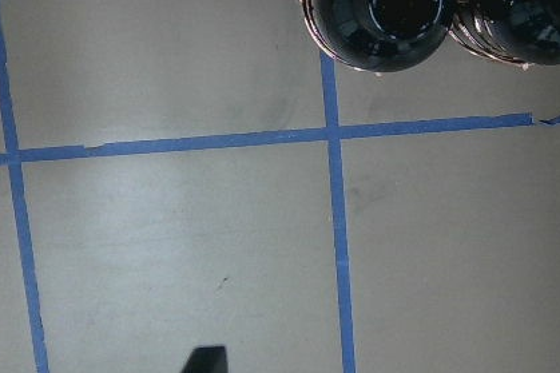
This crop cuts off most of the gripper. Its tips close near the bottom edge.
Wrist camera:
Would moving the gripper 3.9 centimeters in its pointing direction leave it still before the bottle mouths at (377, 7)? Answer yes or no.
yes
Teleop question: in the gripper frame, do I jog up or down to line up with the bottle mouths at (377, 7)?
up
